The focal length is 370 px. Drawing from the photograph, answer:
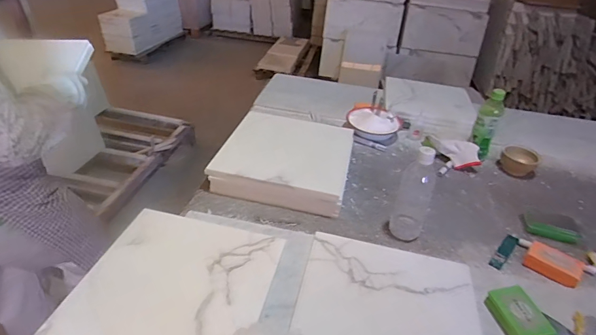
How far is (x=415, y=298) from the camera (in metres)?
0.64

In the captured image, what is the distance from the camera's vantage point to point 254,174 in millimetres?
847

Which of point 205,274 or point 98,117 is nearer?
point 205,274

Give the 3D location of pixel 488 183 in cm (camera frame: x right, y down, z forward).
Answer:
(51.2, 4.3, 100.2)

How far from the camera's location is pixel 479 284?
69.0 cm

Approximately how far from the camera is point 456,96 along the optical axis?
131.9cm

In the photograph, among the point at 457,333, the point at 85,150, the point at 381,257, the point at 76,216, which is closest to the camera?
the point at 457,333

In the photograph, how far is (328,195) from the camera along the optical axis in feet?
2.62

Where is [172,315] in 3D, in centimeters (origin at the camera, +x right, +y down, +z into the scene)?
(-19.8, 23.3, 58.3)

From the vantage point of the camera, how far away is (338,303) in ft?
2.07

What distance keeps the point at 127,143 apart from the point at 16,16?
0.88 metres

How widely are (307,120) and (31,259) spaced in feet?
2.63

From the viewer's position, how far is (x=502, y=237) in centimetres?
82.4

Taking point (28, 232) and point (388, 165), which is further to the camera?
point (388, 165)

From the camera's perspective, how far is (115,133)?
8.007ft

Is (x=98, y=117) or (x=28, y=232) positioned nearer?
(x=28, y=232)

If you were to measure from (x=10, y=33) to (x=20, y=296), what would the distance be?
1.65 metres

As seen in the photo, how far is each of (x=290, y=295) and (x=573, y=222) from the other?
675 mm

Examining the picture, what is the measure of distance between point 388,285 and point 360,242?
0.360 feet

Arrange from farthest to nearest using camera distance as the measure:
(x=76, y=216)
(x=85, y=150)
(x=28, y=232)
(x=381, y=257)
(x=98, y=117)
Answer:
(x=98, y=117) > (x=85, y=150) > (x=76, y=216) > (x=28, y=232) > (x=381, y=257)

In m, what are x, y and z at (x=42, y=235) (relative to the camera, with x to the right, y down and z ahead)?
(-0.594, 0.159, 0.862)

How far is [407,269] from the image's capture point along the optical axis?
683 millimetres

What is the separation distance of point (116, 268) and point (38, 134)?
1.057ft
